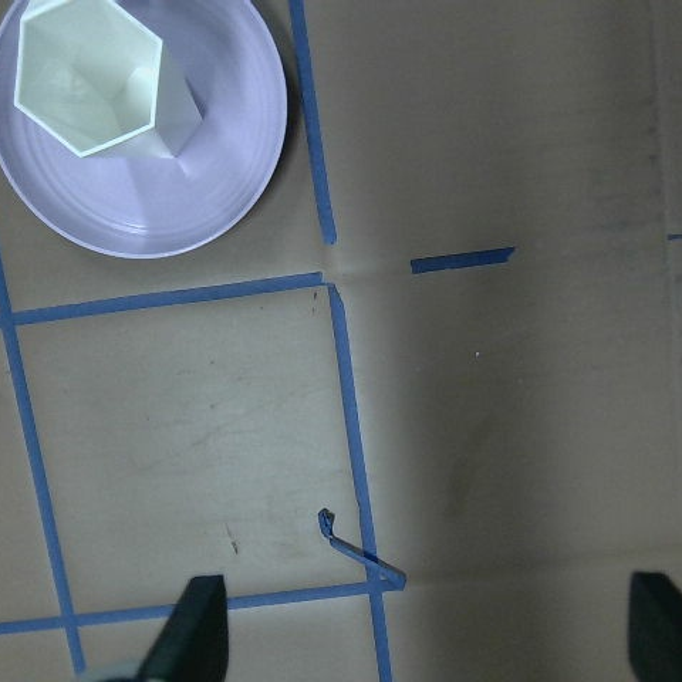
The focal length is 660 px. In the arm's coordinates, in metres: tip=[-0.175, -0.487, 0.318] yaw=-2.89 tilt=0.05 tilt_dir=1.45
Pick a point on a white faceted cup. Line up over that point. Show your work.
White faceted cup: at (100, 81)
Going straight down, the gripper lands at: (404, 357)
Gap right in the image ≈ -0.202 m
Gap up in the image ≈ 0.191 m
Image right, in the arm's axes = (cos(yaw), sin(yaw)) = (cos(-2.89), sin(-2.89)) = (-0.969, -0.249)
Image up, in the arm's axes = (-sin(yaw), cos(yaw)) = (0.249, -0.969)
Move = gap right × image right + gap up × image up = -0.202 × (-0.969, -0.249) + 0.191 × (0.249, -0.969) = (0.243, -0.135) m
New position = tip + move = (-0.175, -0.487) + (0.243, -0.135) = (0.068, -0.622) m
Length of the move = √(0.243² + (-0.135)²) = 0.278 m
Lined up to begin with (within 0.02 m)? 0.278 ≥ 0.02, so no
